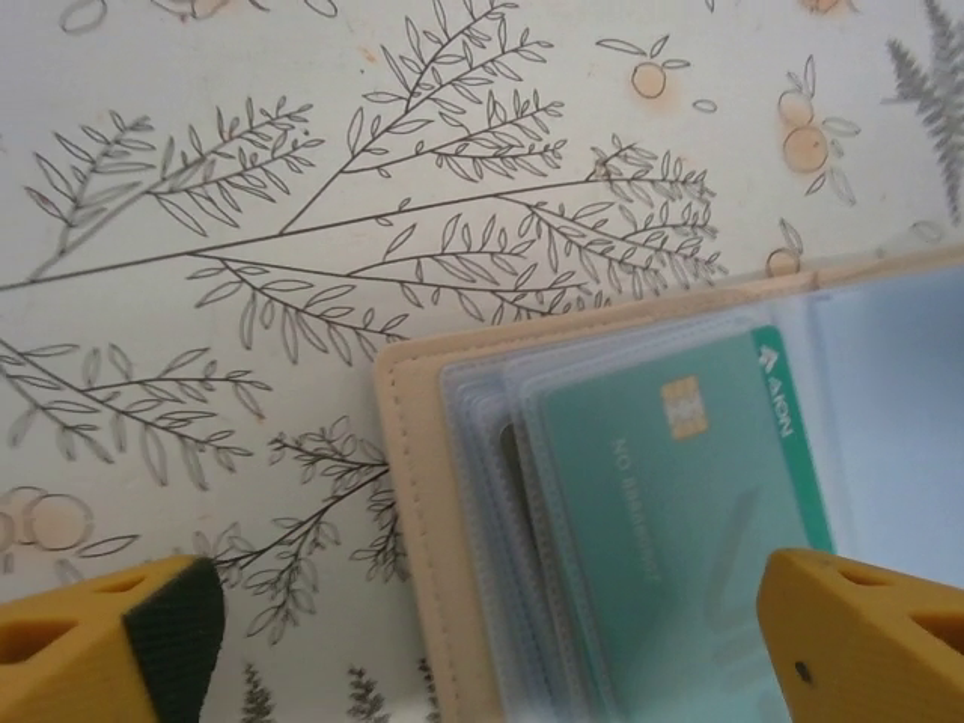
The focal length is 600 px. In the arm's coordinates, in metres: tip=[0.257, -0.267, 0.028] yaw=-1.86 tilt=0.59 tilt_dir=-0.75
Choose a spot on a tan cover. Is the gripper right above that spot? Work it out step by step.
Tan cover: at (407, 368)
Going straight down, the gripper lands at: (457, 554)
Error right in the picture ~ -0.010 m
Error up in the picture ~ 0.036 m
Picture right, in the arm's axes = (cos(yaw), sin(yaw)) = (cos(-1.86), sin(-1.86)) = (-0.285, -0.958)
Picture up, in the arm's axes = (-sin(yaw), cos(yaw)) = (0.958, -0.285)
Move = error right * picture right + error up * picture up = -0.010 * (-0.285, -0.958) + 0.036 * (0.958, -0.285) = (0.037, -0.001) m
Target = tip + move = (0.257, -0.267) + (0.037, -0.001) = (0.294, -0.268) m
Distance to move = sqrt(0.037**2 + (-0.001)**2) = 0.037 m
Lined up (within 0.02 m)? 0.037 >= 0.02, so no
